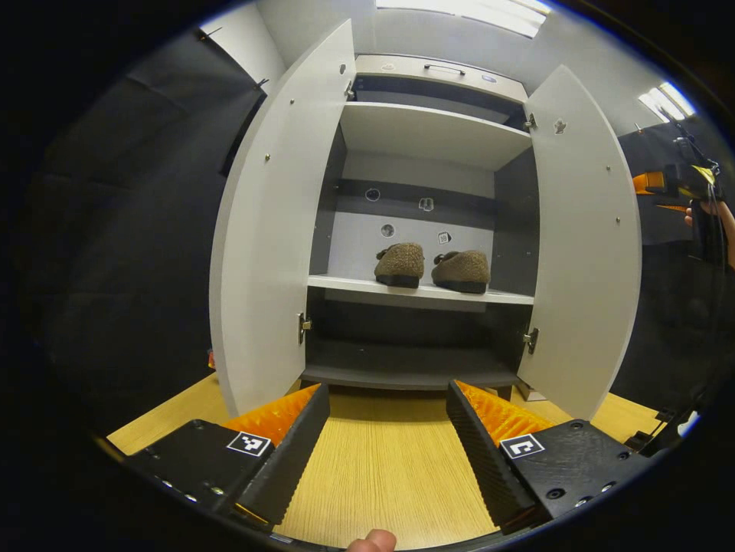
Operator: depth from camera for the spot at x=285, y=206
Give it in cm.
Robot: Estimated at 29 centimetres.
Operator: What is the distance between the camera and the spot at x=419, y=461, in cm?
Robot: Estimated at 32 centimetres.
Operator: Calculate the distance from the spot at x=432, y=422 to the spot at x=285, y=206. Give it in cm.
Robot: About 56 centimetres.
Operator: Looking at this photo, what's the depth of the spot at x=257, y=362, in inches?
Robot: That's 10 inches.
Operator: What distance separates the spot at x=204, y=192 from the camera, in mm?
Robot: Roughly 685 millimetres from the viewpoint.
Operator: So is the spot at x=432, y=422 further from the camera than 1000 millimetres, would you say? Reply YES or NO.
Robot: NO
